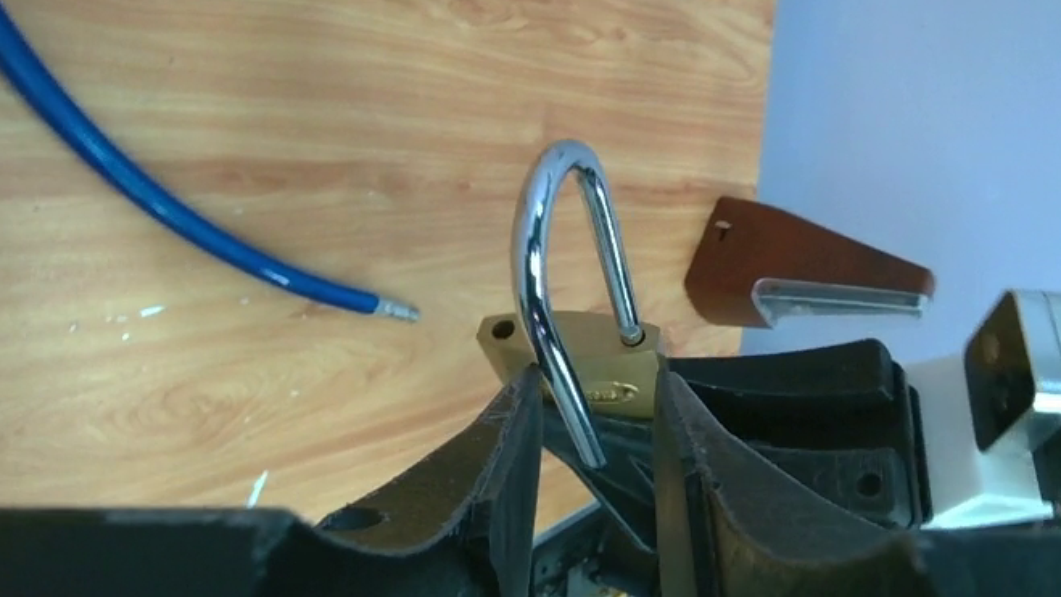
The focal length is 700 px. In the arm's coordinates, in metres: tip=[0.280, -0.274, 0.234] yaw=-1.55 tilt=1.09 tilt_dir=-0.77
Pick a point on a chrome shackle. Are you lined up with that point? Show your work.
Chrome shackle: at (565, 395)
Going straight down, the gripper lands at: (150, 267)
Gap right in the picture ~ 0.011 m
Gap up in the picture ~ -0.010 m
Picture right, in the arm's axes = (cos(yaw), sin(yaw)) = (cos(-1.55), sin(-1.55)) = (0.021, -1.000)
Picture up, in the arm's axes = (-sin(yaw), cos(yaw)) = (1.000, 0.021)
Move = gap right * picture right + gap up * picture up = 0.011 * (0.021, -1.000) + (-0.010) * (1.000, 0.021) = (-0.010, -0.011) m
Goal = tip + move = (0.280, -0.274) + (-0.010, -0.011) = (0.270, -0.285) m
Length of the move = sqrt((-0.010)**2 + (-0.011)**2) = 0.015 m
Lined up (within 0.02 m)? 0.015 < 0.02, so yes
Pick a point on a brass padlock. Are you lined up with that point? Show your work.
Brass padlock: at (614, 366)
Going straight down, the gripper lands at: (150, 267)
Gap right in the picture ~ 0.046 m
Gap up in the picture ~ -0.013 m
Picture right, in the arm's axes = (cos(yaw), sin(yaw)) = (cos(-1.55), sin(-1.55)) = (0.021, -1.000)
Picture up, in the arm's axes = (-sin(yaw), cos(yaw)) = (1.000, 0.021)
Move = gap right * picture right + gap up * picture up = 0.046 * (0.021, -1.000) + (-0.013) * (1.000, 0.021) = (-0.012, -0.046) m
Goal = tip + move = (0.280, -0.274) + (-0.012, -0.046) = (0.268, -0.320) m
Length of the move = sqrt((-0.012)**2 + (-0.046)**2) = 0.048 m
Lined up (within 0.02 m)? 0.048 >= 0.02, so no
